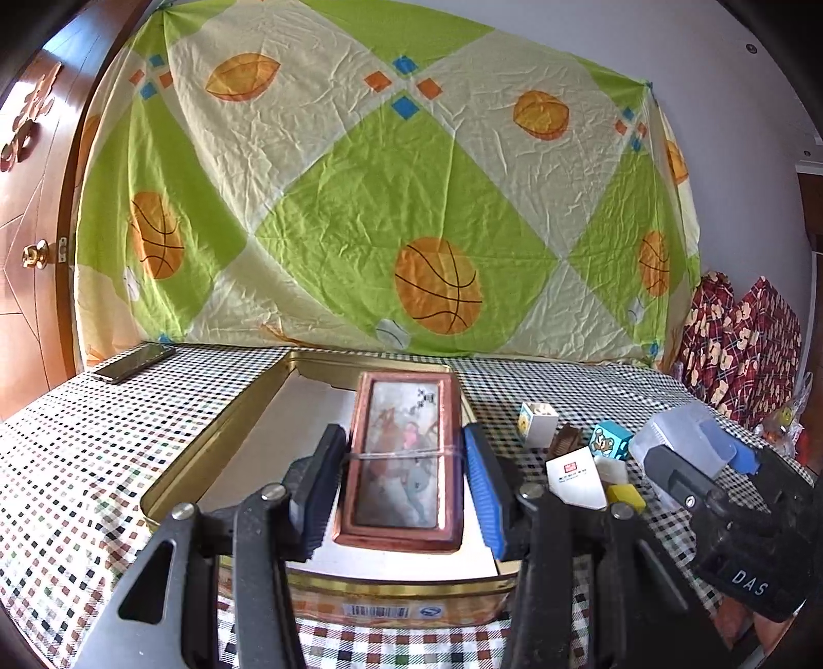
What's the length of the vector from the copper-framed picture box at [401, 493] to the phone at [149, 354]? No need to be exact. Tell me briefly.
About 20 inches, straight-line.
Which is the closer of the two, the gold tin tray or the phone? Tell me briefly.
The gold tin tray sits closer.
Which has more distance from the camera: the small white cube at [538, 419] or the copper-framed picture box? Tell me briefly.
the small white cube
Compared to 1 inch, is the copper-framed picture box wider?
yes
